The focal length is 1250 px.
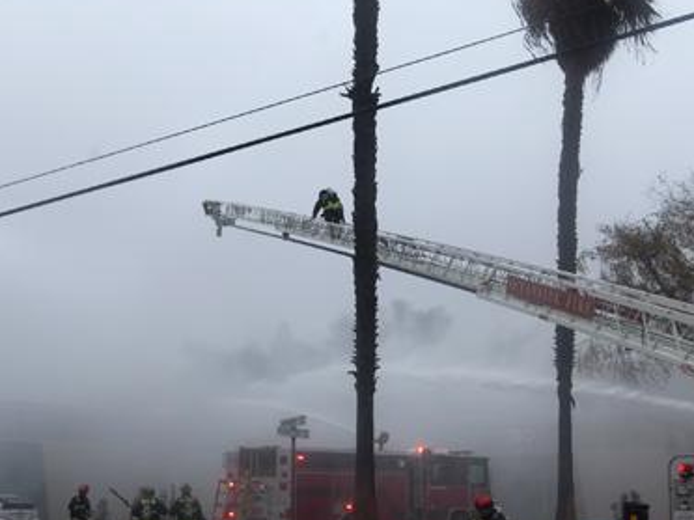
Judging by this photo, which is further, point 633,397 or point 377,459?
point 633,397

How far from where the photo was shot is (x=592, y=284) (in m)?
18.1

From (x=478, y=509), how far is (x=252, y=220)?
945cm

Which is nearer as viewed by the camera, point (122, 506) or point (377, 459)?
point (377, 459)

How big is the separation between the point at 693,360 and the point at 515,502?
1907cm

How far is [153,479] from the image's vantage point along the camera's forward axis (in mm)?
35757

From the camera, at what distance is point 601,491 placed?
34.6 metres

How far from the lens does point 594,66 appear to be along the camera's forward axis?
25.4 m

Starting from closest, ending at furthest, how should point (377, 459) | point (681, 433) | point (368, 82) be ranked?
point (368, 82) → point (377, 459) → point (681, 433)

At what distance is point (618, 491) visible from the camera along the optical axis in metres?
34.7

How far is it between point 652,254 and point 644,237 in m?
0.51

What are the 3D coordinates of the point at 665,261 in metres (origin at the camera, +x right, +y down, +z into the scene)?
(7.71, 0.06, 30.56)

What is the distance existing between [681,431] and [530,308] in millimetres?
17048

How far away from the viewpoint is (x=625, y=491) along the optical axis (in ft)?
112

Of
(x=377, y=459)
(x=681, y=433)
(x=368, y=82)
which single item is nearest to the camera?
(x=368, y=82)

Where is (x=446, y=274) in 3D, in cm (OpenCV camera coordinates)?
(162, 25, 2033)

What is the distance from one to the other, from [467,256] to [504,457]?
16969 mm

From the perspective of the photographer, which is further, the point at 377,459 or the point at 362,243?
the point at 377,459

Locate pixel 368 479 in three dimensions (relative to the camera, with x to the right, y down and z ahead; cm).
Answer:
(38, 387, 2174)

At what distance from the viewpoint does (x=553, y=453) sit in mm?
34838

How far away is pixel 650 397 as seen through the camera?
1346 inches

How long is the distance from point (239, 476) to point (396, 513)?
365 centimetres

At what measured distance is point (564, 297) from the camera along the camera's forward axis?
1844cm
